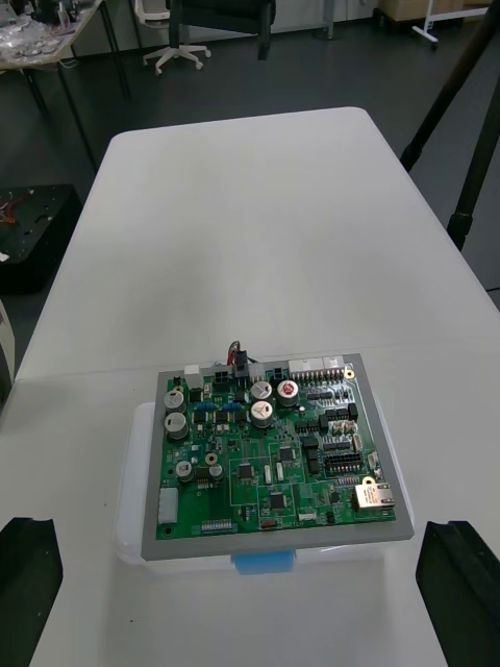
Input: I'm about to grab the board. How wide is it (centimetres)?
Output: Maybe 17.0cm.
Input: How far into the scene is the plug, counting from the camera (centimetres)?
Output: Depth: 36.8cm.
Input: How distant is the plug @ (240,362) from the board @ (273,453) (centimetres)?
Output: Estimated: 8.7cm.
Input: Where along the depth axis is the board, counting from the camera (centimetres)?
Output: About 32.5cm from the camera.
